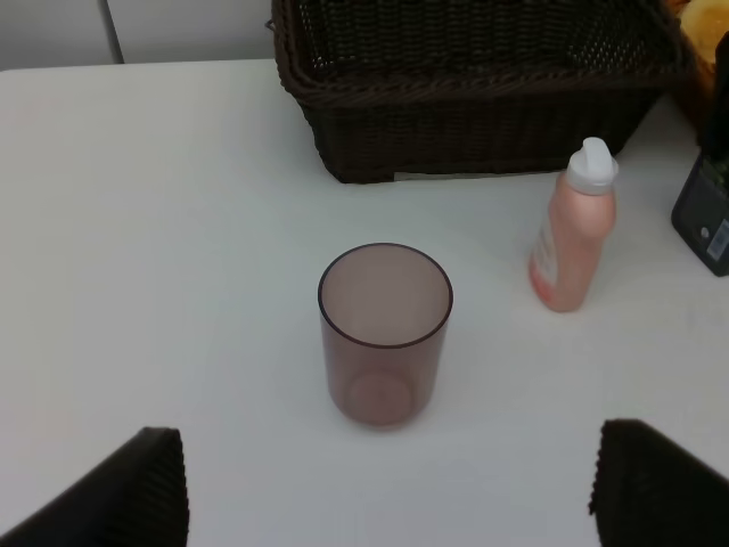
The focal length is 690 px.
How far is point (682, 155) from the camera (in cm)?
58.3
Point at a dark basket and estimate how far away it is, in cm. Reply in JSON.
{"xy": [478, 108], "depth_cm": 49.1}
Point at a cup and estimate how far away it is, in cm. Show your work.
Location: (384, 331)
Edge pixels: (385, 243), (385, 429)
Apparent size = 429 - 243 = 186 px
Real size ≈ 10.9 cm
Depth = focal length · real size / apparent size = 690 · 10.9 / 186 = 40.4 cm
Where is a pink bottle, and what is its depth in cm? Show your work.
Location: (572, 234)
Edge pixels: (547, 214), (607, 236)
Apparent size = √((607 - 547)² + (236 - 214)²) = 64 px
Real size ≈ 4.0 cm
Depth = focal length · real size / apparent size = 690 · 4.0 / 64 = 43.1 cm
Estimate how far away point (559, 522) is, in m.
0.379
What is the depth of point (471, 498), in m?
0.387
